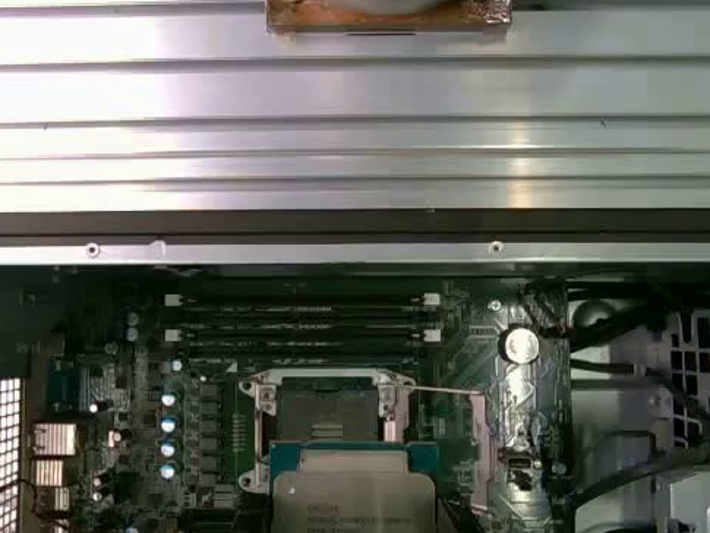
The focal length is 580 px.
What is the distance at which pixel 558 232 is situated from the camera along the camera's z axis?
20.0 cm

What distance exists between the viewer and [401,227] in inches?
7.77

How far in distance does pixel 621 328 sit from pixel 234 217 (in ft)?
0.874

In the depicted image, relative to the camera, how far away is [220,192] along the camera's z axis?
14.52 inches

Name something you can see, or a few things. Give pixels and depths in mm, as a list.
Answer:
- cpu [347,522]: 147 mm

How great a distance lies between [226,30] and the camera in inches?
15.04

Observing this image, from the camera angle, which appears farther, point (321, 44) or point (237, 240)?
point (321, 44)

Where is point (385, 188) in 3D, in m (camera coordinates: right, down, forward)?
(0.019, -0.049, 0.372)

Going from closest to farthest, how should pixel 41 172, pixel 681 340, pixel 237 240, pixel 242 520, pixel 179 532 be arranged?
pixel 242 520 → pixel 237 240 → pixel 179 532 → pixel 681 340 → pixel 41 172

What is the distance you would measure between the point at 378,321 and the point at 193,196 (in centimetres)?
14.2

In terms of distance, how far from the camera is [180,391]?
33.2cm

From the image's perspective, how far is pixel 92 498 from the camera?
1.034ft

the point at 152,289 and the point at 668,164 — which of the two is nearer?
the point at 152,289

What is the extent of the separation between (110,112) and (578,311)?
1.071 ft

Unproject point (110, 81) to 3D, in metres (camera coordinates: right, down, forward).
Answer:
(-0.162, -0.122, 0.376)

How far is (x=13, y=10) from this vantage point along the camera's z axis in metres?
0.376

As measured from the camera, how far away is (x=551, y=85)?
0.387m

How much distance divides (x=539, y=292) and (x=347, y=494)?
0.234m
